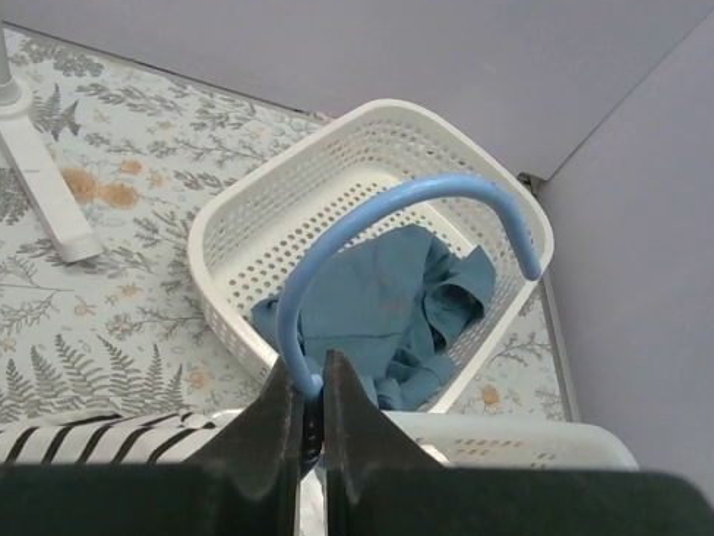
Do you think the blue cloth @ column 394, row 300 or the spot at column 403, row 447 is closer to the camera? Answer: the spot at column 403, row 447
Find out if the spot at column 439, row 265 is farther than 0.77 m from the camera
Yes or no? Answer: no
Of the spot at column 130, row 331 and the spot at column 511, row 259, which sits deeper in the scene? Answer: the spot at column 511, row 259
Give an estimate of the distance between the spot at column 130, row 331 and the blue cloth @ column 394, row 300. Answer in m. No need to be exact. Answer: 0.22 m
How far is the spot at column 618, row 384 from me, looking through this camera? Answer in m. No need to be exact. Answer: 0.60 m
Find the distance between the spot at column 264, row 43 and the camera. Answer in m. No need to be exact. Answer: 0.64 m
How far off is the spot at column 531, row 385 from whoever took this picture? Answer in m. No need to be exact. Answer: 0.59 m
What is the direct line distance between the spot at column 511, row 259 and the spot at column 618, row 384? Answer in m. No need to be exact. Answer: 0.17 m
